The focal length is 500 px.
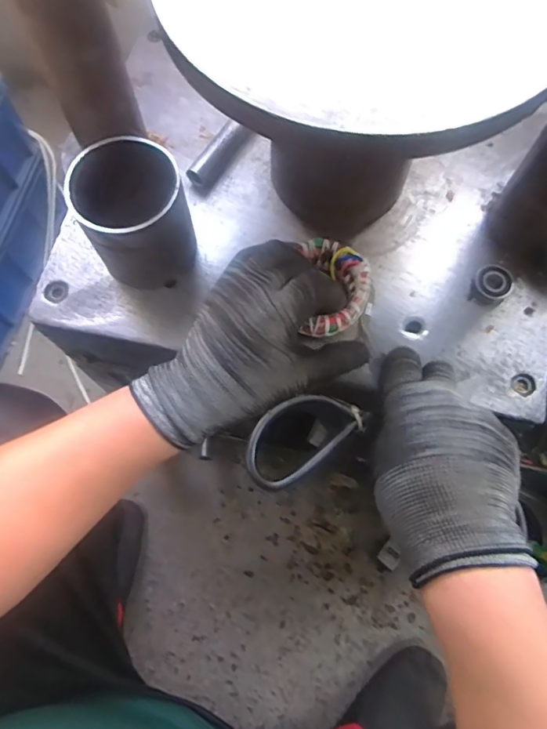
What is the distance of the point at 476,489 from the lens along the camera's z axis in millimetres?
293

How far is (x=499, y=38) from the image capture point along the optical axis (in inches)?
10.94

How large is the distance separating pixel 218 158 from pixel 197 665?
26.32 inches

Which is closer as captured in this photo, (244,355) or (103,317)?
(244,355)

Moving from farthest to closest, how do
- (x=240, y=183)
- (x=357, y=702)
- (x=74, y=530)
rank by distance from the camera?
(x=357, y=702) → (x=240, y=183) → (x=74, y=530)

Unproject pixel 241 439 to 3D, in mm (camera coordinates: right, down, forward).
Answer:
(-50, 118, 786)

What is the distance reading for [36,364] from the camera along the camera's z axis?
854 millimetres

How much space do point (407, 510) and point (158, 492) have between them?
0.55m

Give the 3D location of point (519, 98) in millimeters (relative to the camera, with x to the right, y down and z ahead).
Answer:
(129, -139, 262)

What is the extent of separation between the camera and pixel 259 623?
2.417 feet

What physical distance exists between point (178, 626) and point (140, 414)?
0.53 m

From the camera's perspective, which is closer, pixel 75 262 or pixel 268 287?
pixel 268 287

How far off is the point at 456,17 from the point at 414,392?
0.717 feet

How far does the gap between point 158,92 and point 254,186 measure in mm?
154

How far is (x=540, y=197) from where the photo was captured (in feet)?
1.29

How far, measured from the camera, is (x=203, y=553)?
30.06 inches

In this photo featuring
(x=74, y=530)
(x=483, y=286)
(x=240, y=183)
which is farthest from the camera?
(x=240, y=183)

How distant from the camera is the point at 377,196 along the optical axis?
443 mm

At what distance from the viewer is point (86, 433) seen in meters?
0.33

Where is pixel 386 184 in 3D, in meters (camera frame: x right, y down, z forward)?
(0.098, -0.156, 0.434)

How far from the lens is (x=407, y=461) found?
30.7 centimetres

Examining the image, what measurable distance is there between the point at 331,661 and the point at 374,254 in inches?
23.28
